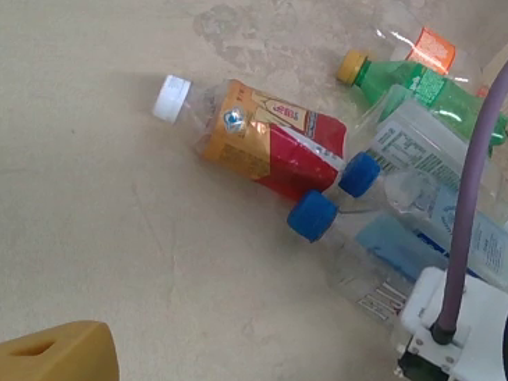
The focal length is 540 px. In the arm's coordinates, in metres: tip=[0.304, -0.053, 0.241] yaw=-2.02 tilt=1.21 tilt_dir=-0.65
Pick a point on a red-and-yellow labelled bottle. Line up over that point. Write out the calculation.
Red-and-yellow labelled bottle: at (273, 142)
Spot straight below the gripper: below the picture
Error right in the picture ~ 0.057 m
Error up in the picture ~ 0.195 m
Picture right, in the arm's axes = (cos(yaw), sin(yaw)) = (cos(-2.02), sin(-2.02)) = (-0.434, -0.901)
Picture up, in the arm's axes = (-sin(yaw), cos(yaw)) = (0.901, -0.434)
Move = error right * picture right + error up * picture up = 0.057 * (-0.434, -0.901) + 0.195 * (0.901, -0.434) = (0.151, -0.136) m
Goal = tip + move = (0.304, -0.053) + (0.151, -0.136) = (0.455, -0.189) m
Length of the move = sqrt(0.151**2 + (-0.136)**2) = 0.203 m
Lined up before the move (within 0.02 m)? 0.203 >= 0.02, so no
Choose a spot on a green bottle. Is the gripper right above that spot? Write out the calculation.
Green bottle: at (426, 96)
Spot straight below the gripper: below the picture
Error right in the picture ~ 0.195 m
Error up in the picture ~ 0.303 m
Picture right, in the arm's axes = (cos(yaw), sin(yaw)) = (cos(-2.02), sin(-2.02)) = (-0.434, -0.901)
Picture up, in the arm's axes = (-sin(yaw), cos(yaw)) = (0.901, -0.434)
Move = error right * picture right + error up * picture up = 0.195 * (-0.434, -0.901) + 0.303 * (0.901, -0.434) = (0.188, -0.307) m
Goal = tip + move = (0.304, -0.053) + (0.188, -0.307) = (0.492, -0.360) m
Length of the move = sqrt(0.188**2 + (-0.307)**2) = 0.360 m
Lined up (within 0.02 m)? 0.360 >= 0.02, so no
